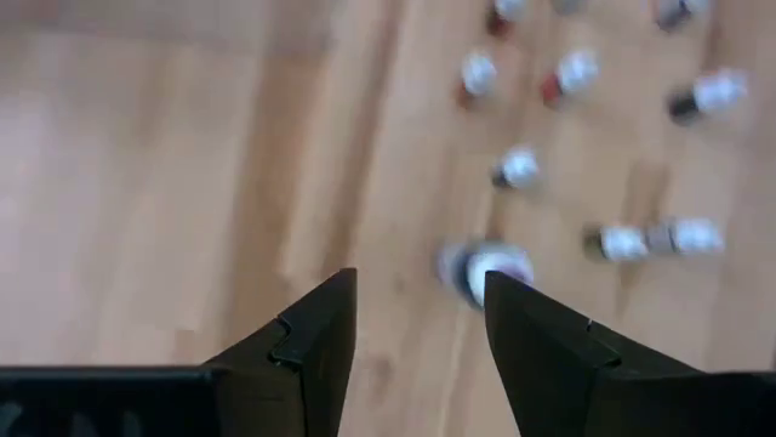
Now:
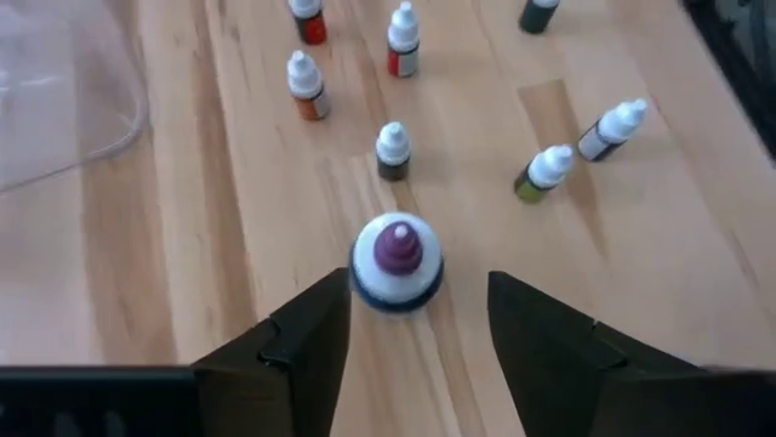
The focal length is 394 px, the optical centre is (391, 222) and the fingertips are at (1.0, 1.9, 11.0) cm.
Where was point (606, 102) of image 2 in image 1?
[691, 210]
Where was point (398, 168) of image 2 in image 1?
[509, 185]
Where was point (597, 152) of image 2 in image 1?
[661, 248]
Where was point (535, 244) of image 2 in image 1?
[573, 290]
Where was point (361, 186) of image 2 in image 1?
[472, 180]
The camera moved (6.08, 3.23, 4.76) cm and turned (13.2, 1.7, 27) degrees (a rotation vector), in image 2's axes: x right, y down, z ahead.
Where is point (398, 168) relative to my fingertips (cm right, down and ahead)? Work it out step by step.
Match in image 1: (509, 185)
Lens distortion: small
With the camera's turn undone = (509, 185) rotated by (-13.2, -1.7, -27) degrees = (487, 227)
Parallax in x = 487 - 398 = 89 px
Pixels from centre = 487 - 391 = 96 px
Depth = (focal length * move right - pixels from centre * move ahead) / parallax = (394 * 6.08 - 96 * 4.76) / 89 = (2395.52 - 456.96) / 89 = 1938.56 / 89 = 21.8 cm
Right of the camera = (x - centre x) * depth / focal length = (398 - 391) * 21.8 / 394 = 0.4 cm
Down from the camera = (y - centre y) * depth / focal length = (168 - 222) * 21.8 / 394 = -3.0 cm
From the fingertips = (right, down, depth) - fingertips = (0.4, -3.0, 21.8) - (1.0, 1.9, 11.0) = (-0.6, -4.9, 10.8) cm
Would closing now pinch that exact spot? no
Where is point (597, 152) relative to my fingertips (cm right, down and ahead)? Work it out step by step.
Match in image 1: (661, 248)
Lens distortion: small
With the camera's turn undone = (661, 248) rotated by (-13.2, -1.7, -27) degrees = (649, 213)
Parallax in y = 213 - 152 = 61 px
Pixels from centre = 213 - 222 = -9 px
Depth = (focal length * move down - pixels from centre * move ahead) / parallax = (394 * 3.23 - (-9) * 4.76) / 61 = (1272.62 - (-42.84)) / 61 = 1315.46 / 61 = 21.6 cm
Right of the camera = (x - centre x) * depth / focal length = (597 - 391) * 21.6 / 394 = 11.3 cm
Down from the camera = (y - centre y) * depth / focal length = (152 - 222) * 21.6 / 394 = -3.8 cm
From the fingertips = (right, down, depth) - fingertips = (11.3, -3.8, 21.6) - (1.0, 1.9, 11.0) = (10.3, -5.7, 10.6) cm
Would closing now pinch that exact spot? no
